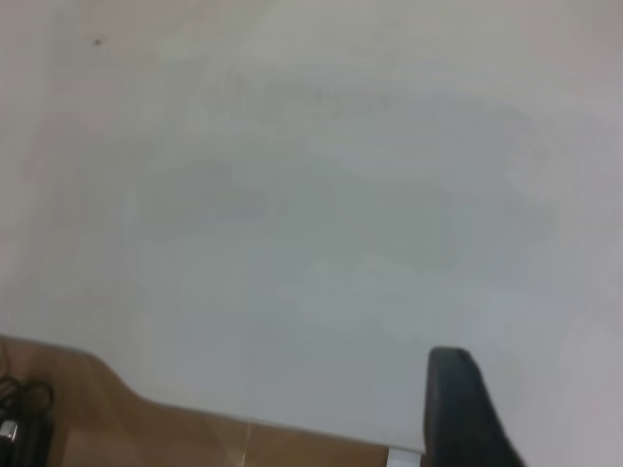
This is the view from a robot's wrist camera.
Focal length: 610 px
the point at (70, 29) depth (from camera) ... 523 mm
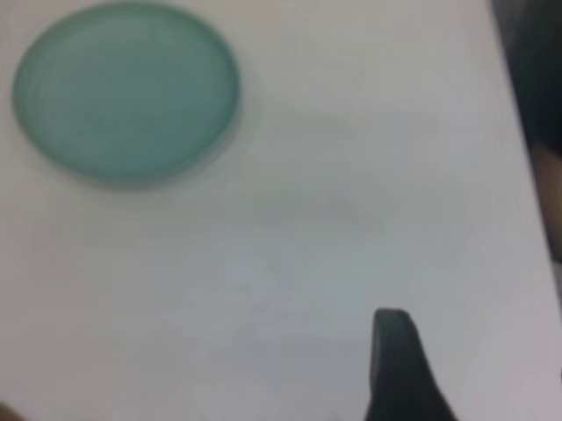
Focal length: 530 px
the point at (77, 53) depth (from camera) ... 519 mm
